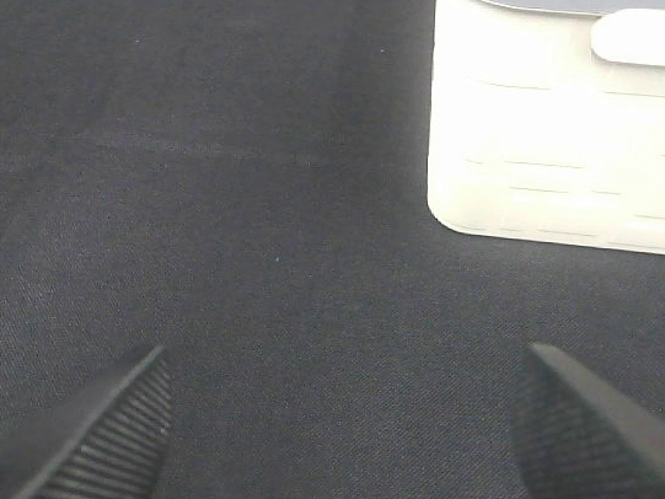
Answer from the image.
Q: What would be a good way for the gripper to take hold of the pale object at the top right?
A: Grip it by its rim.
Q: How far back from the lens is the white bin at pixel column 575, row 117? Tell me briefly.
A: Depth: 30.9 cm.
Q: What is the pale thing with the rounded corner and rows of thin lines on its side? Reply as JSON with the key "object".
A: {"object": "bin"}
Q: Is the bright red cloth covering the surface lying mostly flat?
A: The cloth is black, not red, and mostly flat.
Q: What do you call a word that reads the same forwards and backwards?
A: A palindrome.
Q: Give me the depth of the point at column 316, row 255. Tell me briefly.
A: It's 42.9 cm away.
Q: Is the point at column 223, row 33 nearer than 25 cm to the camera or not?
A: no
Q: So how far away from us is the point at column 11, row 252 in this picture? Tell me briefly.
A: About 43.2 cm from the camera.
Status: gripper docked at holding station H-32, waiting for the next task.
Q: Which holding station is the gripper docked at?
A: The gripper is docked at holding station H-32.
